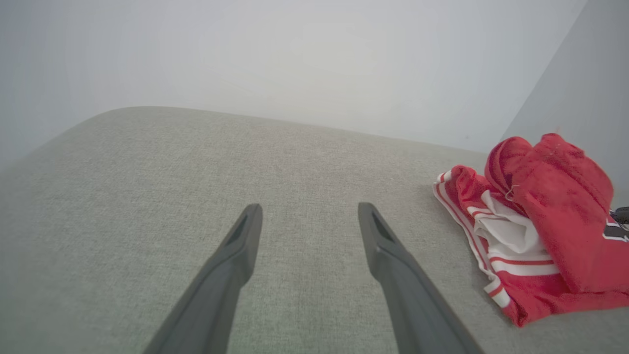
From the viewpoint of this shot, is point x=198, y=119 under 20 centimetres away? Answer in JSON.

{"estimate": false}

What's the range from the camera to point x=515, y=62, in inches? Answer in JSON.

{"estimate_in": 23.1}

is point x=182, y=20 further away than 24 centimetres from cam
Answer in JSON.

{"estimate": true}

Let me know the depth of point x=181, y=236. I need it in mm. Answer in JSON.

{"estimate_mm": 196}

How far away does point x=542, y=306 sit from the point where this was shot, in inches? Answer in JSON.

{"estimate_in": 6.9}

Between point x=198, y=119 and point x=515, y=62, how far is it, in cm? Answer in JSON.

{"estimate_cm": 74.3}

